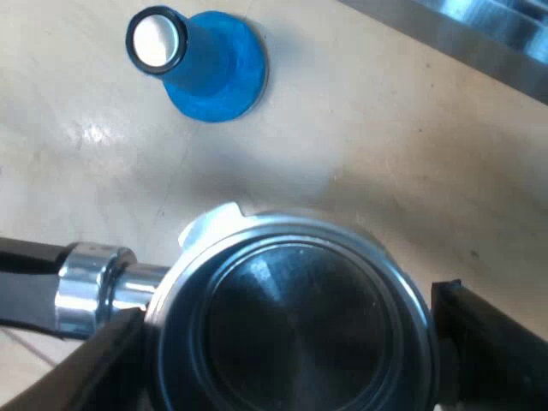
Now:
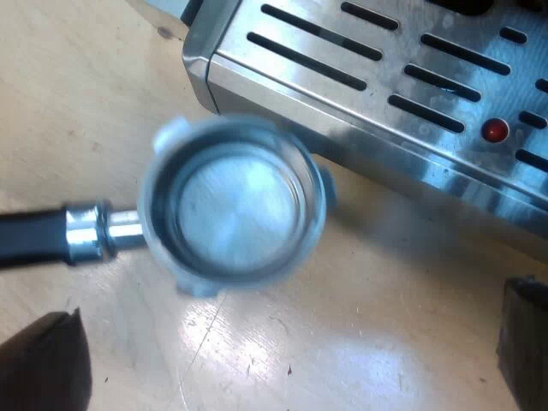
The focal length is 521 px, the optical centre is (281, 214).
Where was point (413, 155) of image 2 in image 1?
out of view
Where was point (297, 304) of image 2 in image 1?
[266, 173]
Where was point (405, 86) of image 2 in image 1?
out of view
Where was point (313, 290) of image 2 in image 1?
[285, 156]
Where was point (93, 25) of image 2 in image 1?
out of view
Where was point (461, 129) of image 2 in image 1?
out of view
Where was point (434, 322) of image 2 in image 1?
[425, 191]
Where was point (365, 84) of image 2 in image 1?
out of view
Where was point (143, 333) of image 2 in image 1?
[89, 207]
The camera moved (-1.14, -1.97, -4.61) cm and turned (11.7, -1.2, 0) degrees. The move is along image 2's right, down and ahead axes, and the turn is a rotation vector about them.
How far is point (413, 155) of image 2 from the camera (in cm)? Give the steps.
Same point in image 1: out of view, so can't triangulate
Estimated depth: about 23.9 cm
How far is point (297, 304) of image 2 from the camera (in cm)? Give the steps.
Same point in image 1: (266, 173)
Lens distortion: small
Without the rotation = (266, 173) rotated by (-11.7, 1.2, 0) degrees = (277, 280)
Disparity in y = 280 - 304 = -24 px
Pixels from centre = 280 - 214 = 66 px
Depth = (focal length * move down - pixels from centre * move ahead) / disparity = (521 * (-1.97) - 66 * (-4.61)) / (-24) = (-1026.37 - (-304.26)) / (-24) = -722.11 / (-24) = 30.1 cm
